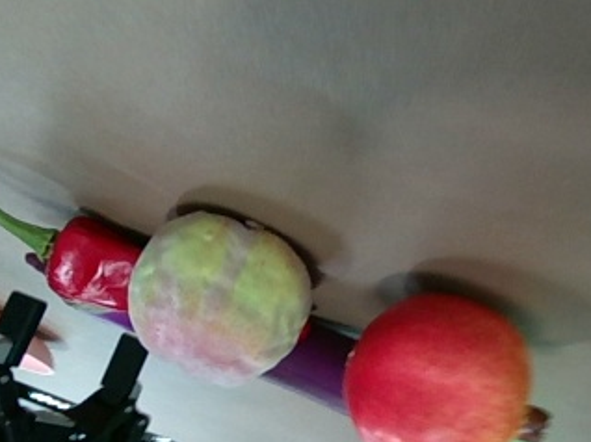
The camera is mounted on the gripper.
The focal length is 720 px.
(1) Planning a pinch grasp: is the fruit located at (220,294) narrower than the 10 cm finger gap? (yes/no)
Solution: yes
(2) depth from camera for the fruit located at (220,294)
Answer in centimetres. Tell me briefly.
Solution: I'd say 28.8 cm.
